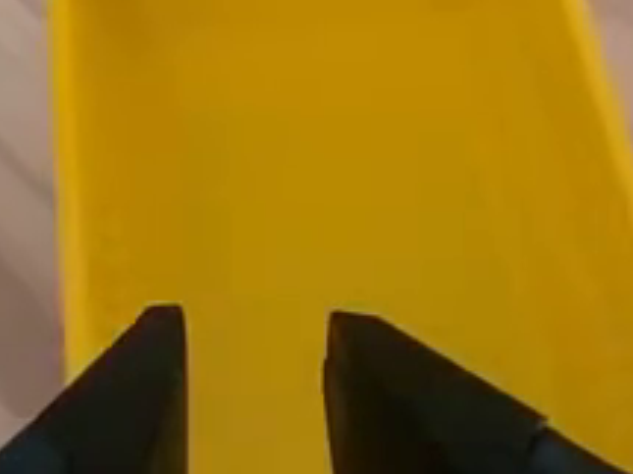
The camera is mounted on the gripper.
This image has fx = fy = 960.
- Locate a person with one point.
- not in frame
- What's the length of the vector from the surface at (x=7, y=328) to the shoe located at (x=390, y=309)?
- no shoe in view
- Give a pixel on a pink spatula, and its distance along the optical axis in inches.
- pink spatula not visible
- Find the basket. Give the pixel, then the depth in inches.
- (x=345, y=145), 10.2 inches
